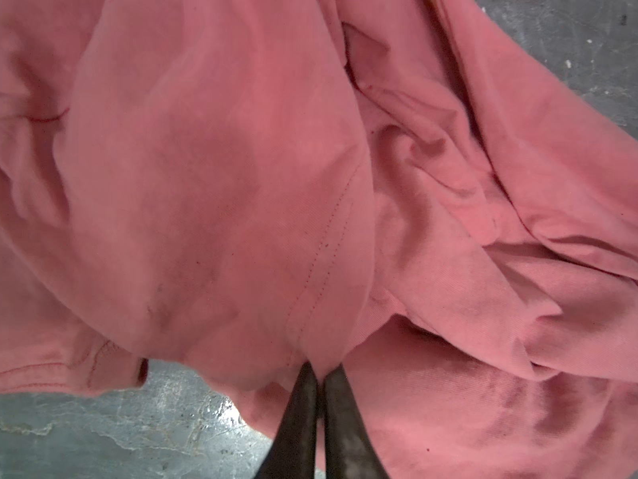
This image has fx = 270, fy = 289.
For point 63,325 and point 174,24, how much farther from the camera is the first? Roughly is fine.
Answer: Roughly 2 centimetres.
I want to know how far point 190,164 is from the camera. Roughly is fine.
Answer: Roughly 10 centimetres.
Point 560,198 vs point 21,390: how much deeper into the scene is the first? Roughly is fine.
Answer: Roughly 3 centimetres.
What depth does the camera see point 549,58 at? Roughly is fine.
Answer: Roughly 19 centimetres.
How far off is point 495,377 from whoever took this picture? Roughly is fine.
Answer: Roughly 13 centimetres.
